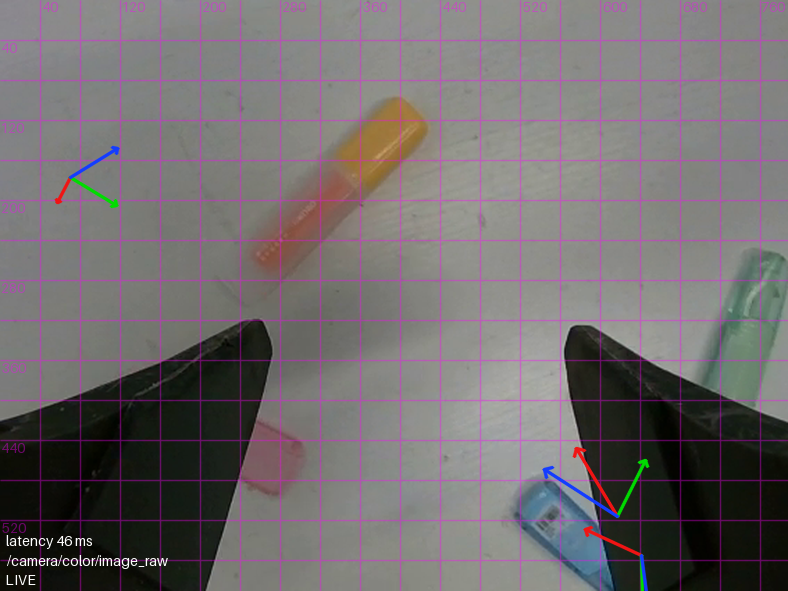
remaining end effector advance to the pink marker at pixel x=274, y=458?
approx. 1.1 centimetres
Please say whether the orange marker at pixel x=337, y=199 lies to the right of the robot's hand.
no
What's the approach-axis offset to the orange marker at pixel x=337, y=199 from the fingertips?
approx. 10.2 centimetres
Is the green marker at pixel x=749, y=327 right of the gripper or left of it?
right
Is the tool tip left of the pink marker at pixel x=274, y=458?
no
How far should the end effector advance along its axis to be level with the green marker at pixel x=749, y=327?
approx. 7.3 centimetres
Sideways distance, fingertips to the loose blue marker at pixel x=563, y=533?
right: 6.8 centimetres
